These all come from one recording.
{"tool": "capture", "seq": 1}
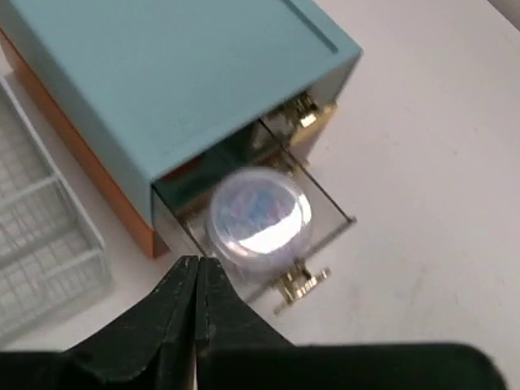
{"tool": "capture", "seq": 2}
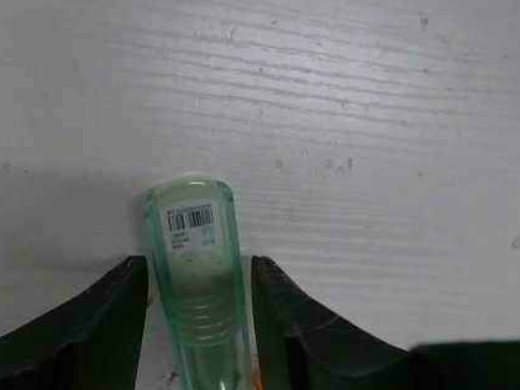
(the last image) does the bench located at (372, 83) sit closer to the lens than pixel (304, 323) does no
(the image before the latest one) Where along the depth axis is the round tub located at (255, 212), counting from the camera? 27.9 cm
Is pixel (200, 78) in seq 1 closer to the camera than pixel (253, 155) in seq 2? no
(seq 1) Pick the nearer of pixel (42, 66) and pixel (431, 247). pixel (42, 66)
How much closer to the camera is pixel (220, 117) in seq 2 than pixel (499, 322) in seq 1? 26.3 cm
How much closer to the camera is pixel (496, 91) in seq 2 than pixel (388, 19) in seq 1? 37.0 cm
